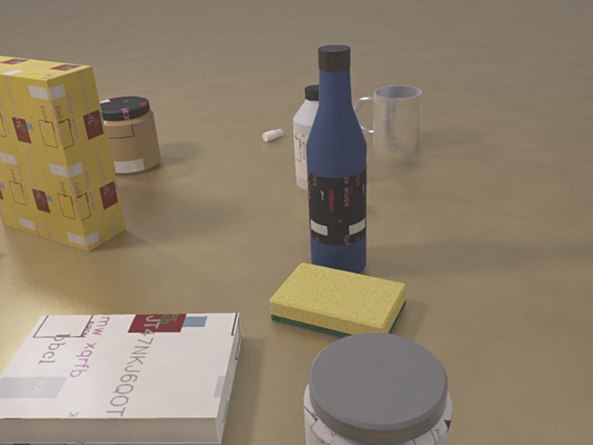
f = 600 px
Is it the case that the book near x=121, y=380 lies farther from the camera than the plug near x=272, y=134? nope
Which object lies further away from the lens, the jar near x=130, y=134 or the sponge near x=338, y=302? Of the jar near x=130, y=134 and the sponge near x=338, y=302, the one with the larger depth is the jar.
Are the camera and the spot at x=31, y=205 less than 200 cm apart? yep
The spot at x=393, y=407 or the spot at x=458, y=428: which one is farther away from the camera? Between the spot at x=393, y=407 and the spot at x=458, y=428, the object deeper in the scene is the spot at x=458, y=428.
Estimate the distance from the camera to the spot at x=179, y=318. The distance between the lens and the spot at x=179, y=318 is 54.0 cm.
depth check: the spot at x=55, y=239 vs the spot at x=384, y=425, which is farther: Checking the spot at x=55, y=239 against the spot at x=384, y=425, the farther from the camera turns out to be the spot at x=55, y=239.
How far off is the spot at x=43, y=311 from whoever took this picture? Looking through the camera, the spot at x=43, y=311 is about 60.9 cm away.
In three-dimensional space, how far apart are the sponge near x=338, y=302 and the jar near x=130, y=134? In the real scene, the sponge near x=338, y=302 and the jar near x=130, y=134 are separated by 47.5 cm, point to point.
